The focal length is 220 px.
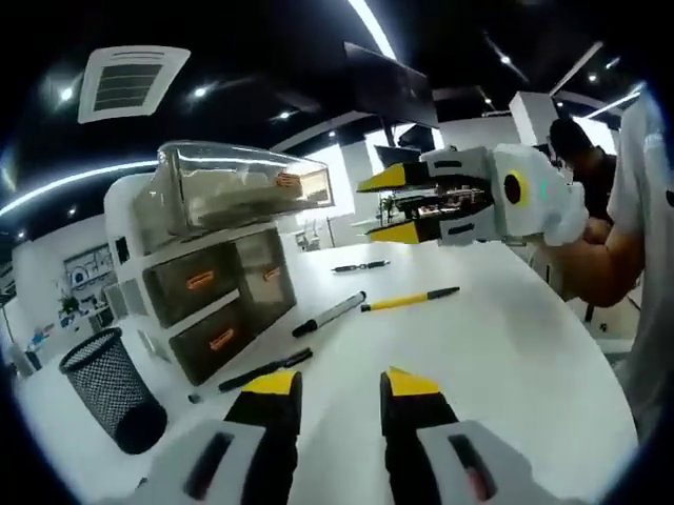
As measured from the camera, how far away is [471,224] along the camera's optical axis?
7.01 inches

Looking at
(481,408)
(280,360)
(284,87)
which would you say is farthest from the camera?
(284,87)

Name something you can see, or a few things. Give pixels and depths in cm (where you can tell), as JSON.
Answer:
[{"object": "black mesh pen cup", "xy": [108, 390]}, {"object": "white desk", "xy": [506, 347], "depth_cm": 14.9}, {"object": "yellow pen", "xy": [409, 300], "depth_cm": 29.2}, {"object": "grey marker", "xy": [330, 315], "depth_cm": 29.8}]

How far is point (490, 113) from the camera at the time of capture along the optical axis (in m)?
3.008

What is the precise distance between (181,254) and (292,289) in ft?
0.670

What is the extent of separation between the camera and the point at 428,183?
0.181 metres

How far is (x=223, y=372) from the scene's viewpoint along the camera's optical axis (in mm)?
207

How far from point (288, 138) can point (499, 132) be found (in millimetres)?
4514

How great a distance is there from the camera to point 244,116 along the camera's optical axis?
2612 mm

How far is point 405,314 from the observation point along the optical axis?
268 millimetres

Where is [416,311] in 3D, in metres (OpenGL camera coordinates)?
(0.094, -0.056, -0.264)

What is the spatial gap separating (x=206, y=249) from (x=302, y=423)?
0.198 meters

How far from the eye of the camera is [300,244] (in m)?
4.613

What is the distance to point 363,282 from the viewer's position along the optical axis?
1.393 ft

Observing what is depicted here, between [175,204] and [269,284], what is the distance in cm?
21.9

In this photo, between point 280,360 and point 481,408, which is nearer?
point 481,408

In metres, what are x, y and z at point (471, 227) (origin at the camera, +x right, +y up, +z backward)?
(0.120, 0.036, -0.179)

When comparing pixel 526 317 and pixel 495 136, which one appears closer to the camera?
pixel 526 317
